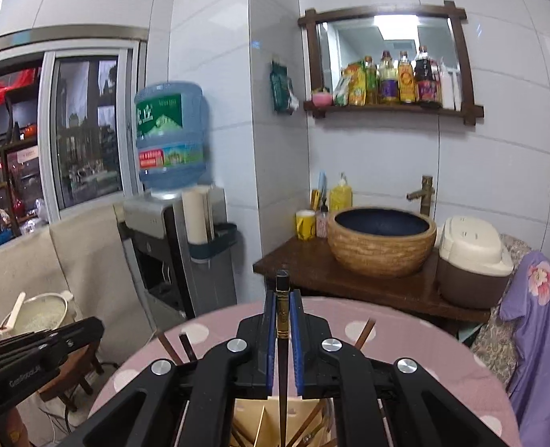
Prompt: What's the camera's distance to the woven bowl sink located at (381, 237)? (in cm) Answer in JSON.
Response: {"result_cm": 62.8}

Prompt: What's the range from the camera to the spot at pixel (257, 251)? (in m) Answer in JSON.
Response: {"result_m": 0.922}

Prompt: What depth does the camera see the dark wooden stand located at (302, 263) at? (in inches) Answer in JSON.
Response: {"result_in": 32.9}

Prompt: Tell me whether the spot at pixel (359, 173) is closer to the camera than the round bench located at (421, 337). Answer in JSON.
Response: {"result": false}

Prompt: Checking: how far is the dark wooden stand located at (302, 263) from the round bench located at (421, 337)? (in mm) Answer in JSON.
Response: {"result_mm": 480}

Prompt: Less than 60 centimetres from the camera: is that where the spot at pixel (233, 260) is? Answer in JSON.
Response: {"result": false}

